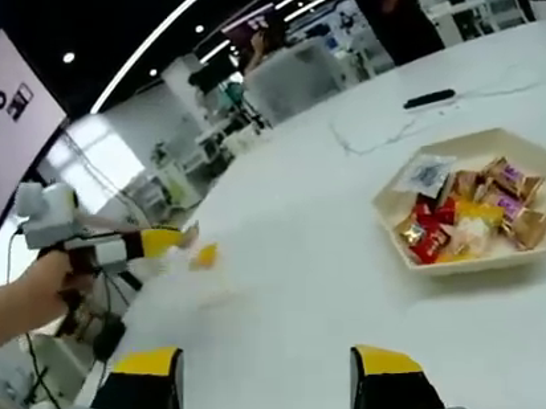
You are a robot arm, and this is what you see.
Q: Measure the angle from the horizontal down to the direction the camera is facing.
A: 22°
